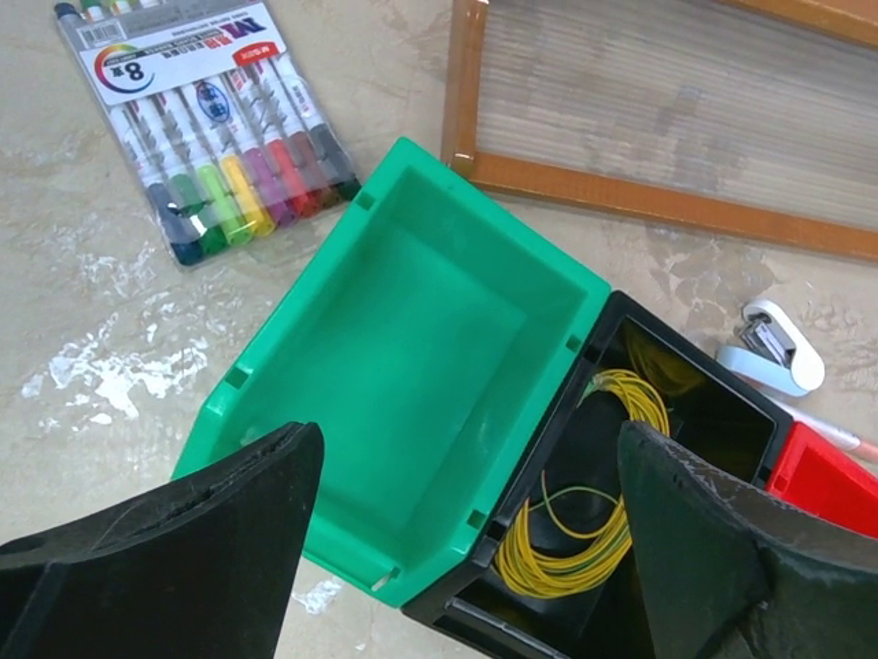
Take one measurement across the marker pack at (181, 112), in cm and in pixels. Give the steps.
Real size ~ 9.6 cm
Edges: (120, 143), (290, 58)
Size in the image = sqrt((290 - 120)**2 + (143 - 58)**2) = 190 px
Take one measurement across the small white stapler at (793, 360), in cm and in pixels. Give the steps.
Real size ~ 6.1 cm
Edges: (740, 329), (823, 378)
Size in the image = sqrt((823 - 740)**2 + (378 - 329)**2) = 96 px
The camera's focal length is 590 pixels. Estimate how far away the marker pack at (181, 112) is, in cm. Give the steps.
Depth = focal length * real size / size in the image = 590 * 9.6 / 190 = 29.8 cm
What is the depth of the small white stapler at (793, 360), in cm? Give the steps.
Depth = focal length * real size / size in the image = 590 * 6.1 / 96 = 37.5 cm
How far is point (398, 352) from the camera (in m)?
0.324
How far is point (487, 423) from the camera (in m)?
0.295
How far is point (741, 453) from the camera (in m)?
0.308
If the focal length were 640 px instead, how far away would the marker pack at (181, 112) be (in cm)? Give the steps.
Depth = focal length * real size / size in the image = 640 * 9.6 / 190 = 32.3 cm
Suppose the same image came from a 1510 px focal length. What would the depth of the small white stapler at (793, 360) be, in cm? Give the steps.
Depth = focal length * real size / size in the image = 1510 * 6.1 / 96 = 95.9 cm
